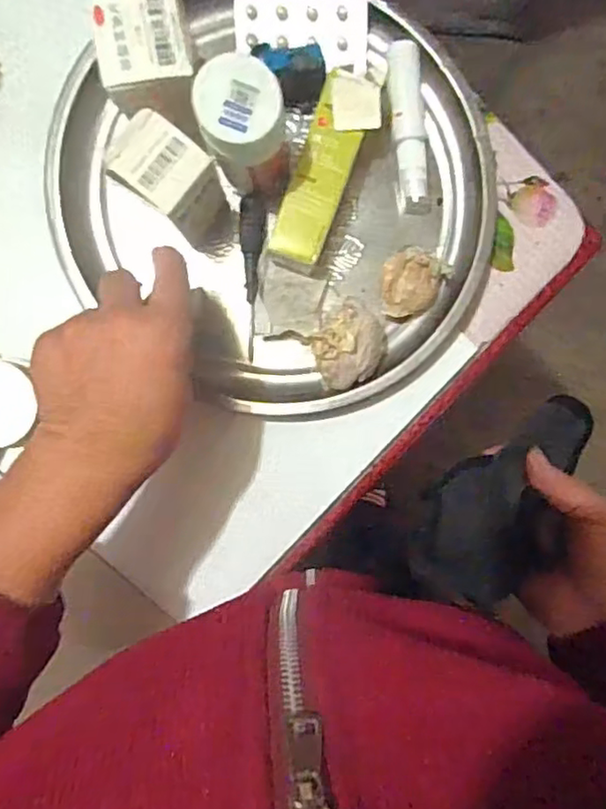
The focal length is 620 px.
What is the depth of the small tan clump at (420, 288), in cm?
43.0
